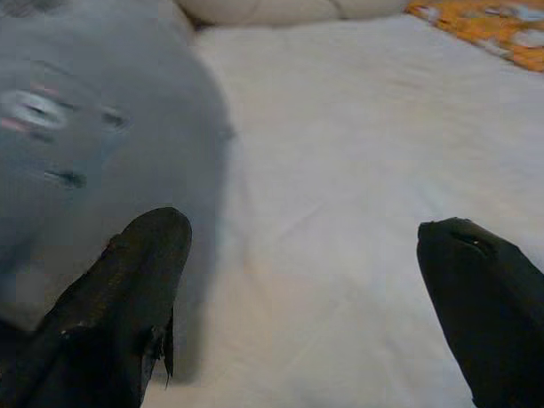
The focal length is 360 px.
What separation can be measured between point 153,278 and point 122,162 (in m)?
0.195

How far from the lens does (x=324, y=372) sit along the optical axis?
298 mm

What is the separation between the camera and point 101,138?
23.9 centimetres

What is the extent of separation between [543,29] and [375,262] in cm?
100.6

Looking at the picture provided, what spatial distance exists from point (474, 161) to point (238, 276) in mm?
372

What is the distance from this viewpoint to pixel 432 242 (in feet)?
0.306

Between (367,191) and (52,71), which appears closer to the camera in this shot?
(52,71)

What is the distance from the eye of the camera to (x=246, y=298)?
13.24 inches

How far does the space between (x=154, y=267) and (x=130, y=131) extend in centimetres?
20.8

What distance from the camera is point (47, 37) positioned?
24.2 cm

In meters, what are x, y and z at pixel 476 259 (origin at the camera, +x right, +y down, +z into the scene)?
(0.043, 0.012, 0.075)

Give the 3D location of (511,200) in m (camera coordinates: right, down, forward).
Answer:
(0.291, -0.004, 0.437)

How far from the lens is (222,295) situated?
339 mm

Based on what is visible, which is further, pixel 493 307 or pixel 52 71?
pixel 52 71

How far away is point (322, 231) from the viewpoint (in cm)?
39.9

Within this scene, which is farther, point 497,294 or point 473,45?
point 473,45

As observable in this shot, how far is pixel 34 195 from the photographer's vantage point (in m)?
0.212

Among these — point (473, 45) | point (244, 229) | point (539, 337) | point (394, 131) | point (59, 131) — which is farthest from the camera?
point (473, 45)

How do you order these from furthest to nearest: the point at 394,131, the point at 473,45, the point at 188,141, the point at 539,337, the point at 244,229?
the point at 473,45 > the point at 394,131 > the point at 244,229 > the point at 188,141 > the point at 539,337

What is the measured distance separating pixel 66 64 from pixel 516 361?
0.276 meters

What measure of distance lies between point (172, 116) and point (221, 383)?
0.735 ft

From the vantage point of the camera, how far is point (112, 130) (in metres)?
0.246

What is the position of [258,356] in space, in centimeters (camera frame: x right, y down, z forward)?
(-1.1, 12.7, 30.2)
